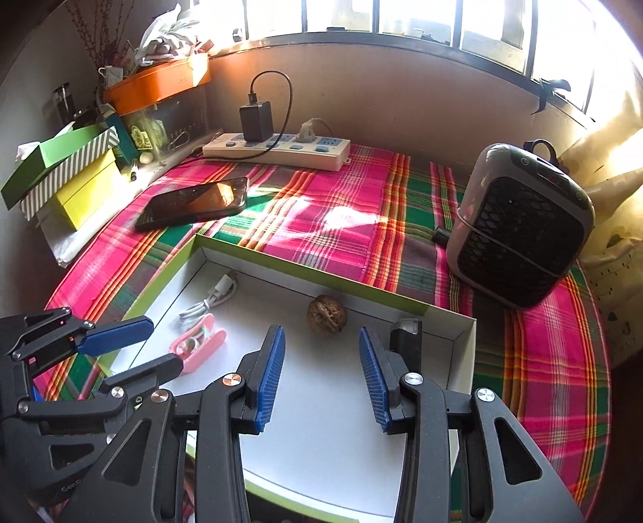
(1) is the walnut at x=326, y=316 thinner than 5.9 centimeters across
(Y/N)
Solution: Y.
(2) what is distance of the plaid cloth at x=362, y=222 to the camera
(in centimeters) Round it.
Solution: 26 centimeters.
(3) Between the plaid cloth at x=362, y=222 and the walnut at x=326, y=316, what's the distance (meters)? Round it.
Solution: 0.14 meters.
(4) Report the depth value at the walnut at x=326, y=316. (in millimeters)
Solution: 162 millimeters.
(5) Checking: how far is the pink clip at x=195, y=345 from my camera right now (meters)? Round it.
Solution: 0.16 meters.
